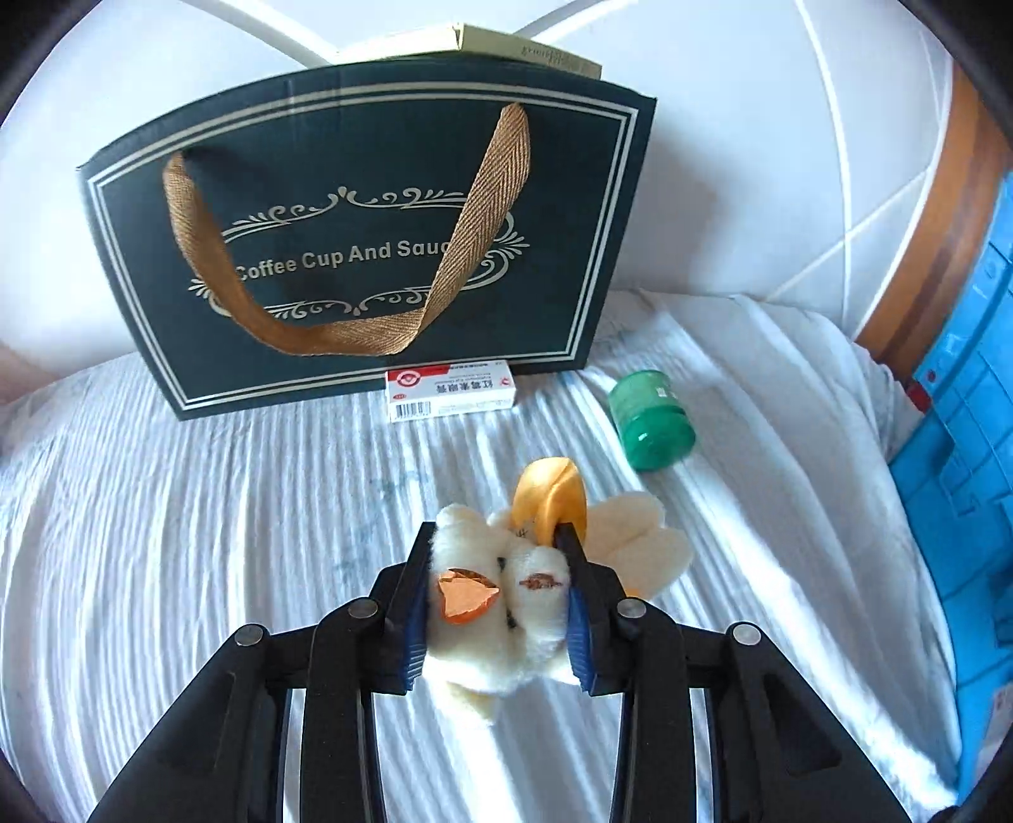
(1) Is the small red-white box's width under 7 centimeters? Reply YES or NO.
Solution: YES.
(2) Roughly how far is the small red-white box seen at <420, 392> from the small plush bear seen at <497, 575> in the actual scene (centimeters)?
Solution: Roughly 13.5 centimeters.
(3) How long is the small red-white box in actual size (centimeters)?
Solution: Roughly 7.1 centimeters.
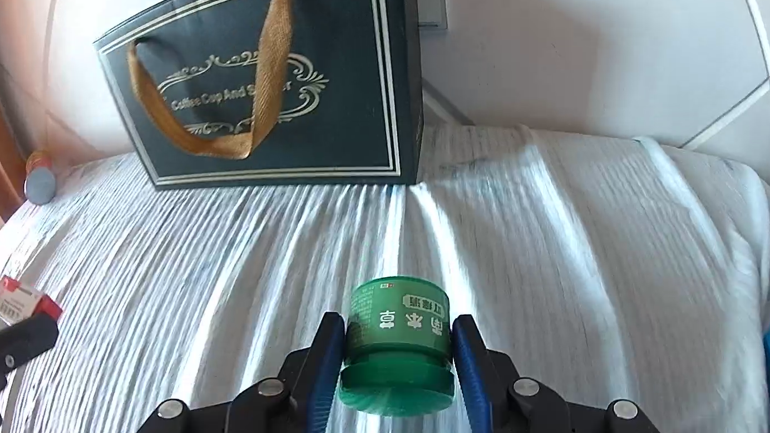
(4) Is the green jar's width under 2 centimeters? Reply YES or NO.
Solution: NO.
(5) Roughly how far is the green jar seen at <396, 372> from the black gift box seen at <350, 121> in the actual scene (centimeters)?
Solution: Roughly 18.1 centimeters.
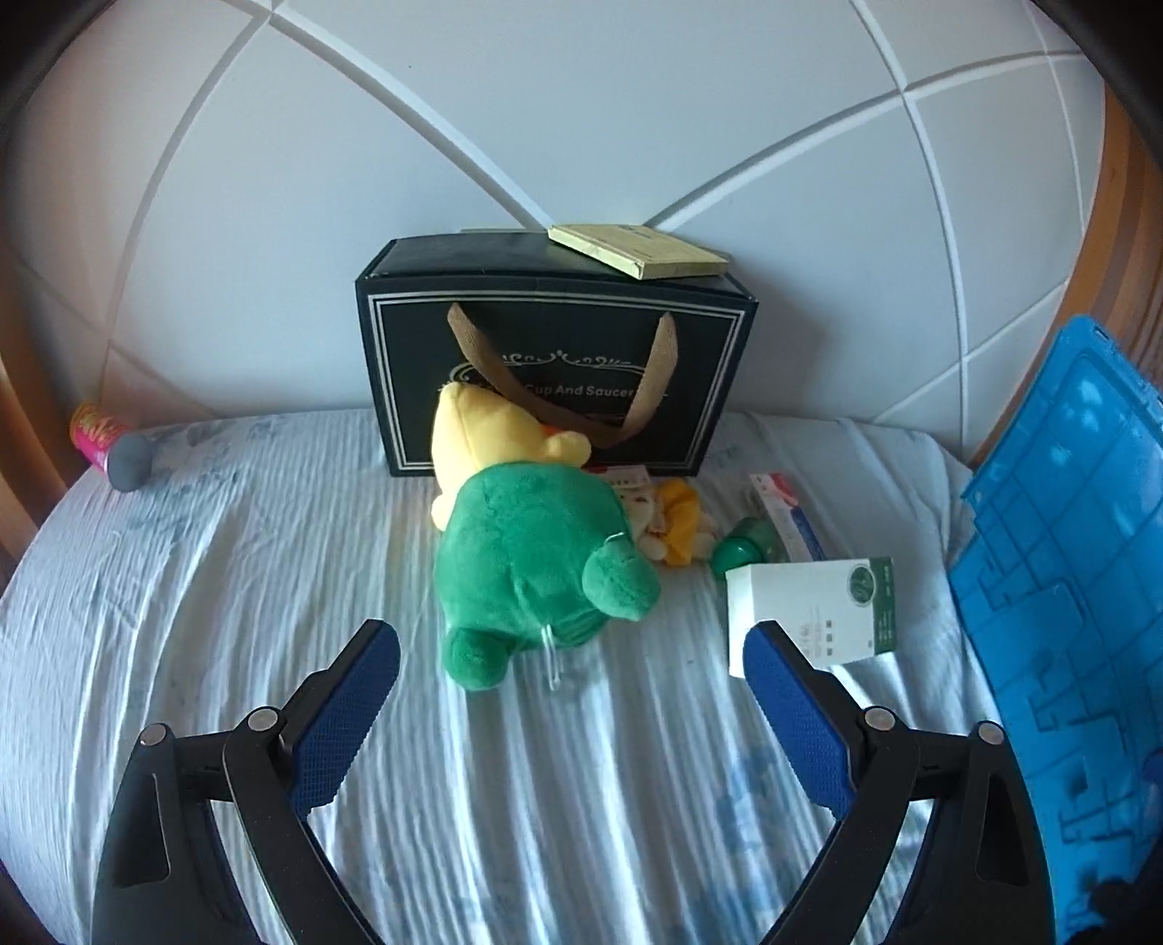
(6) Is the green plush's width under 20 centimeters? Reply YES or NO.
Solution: YES.
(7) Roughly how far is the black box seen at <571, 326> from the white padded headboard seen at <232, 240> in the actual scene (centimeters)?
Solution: Roughly 35.3 centimeters.
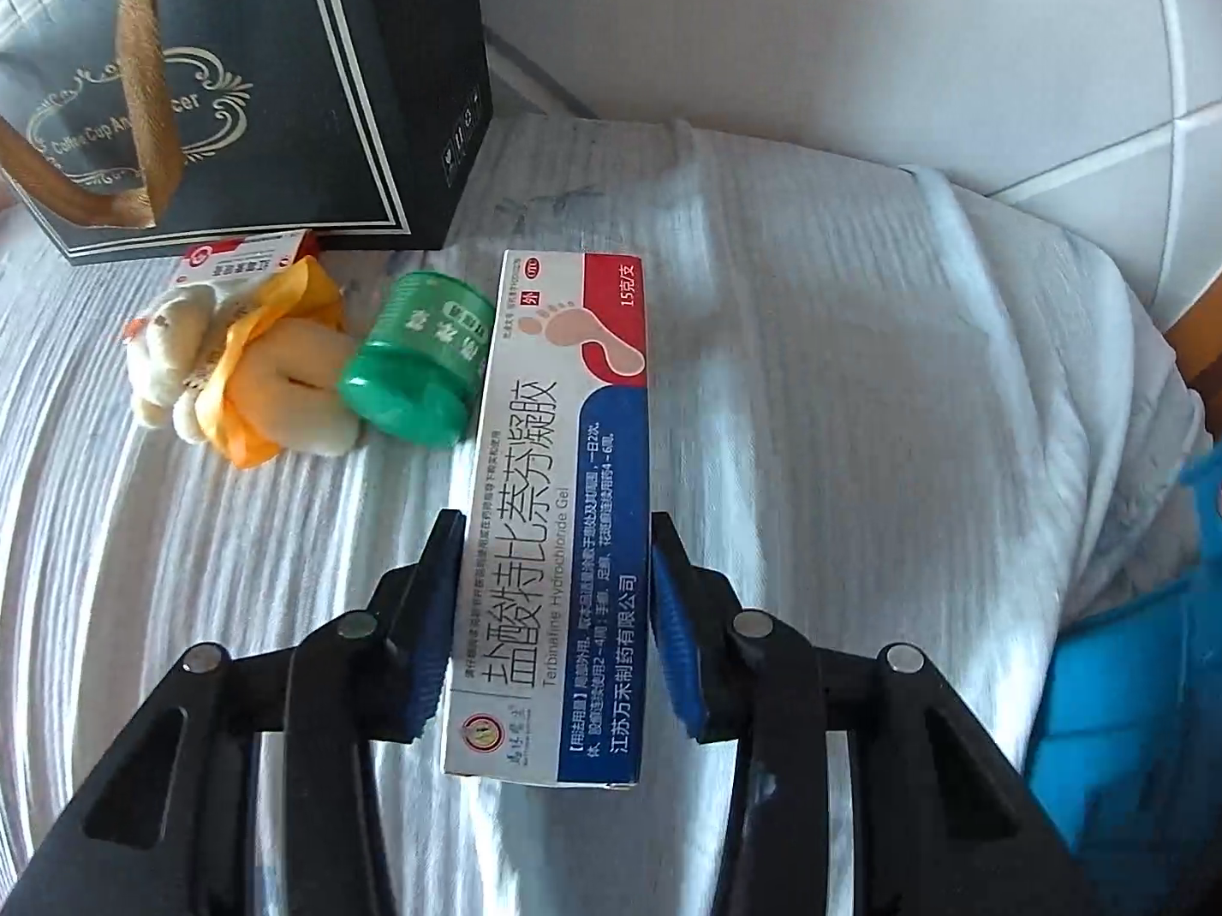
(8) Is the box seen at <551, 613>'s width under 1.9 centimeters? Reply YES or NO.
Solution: NO.
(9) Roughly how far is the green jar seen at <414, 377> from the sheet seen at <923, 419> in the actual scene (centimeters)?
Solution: Roughly 18.5 centimeters.
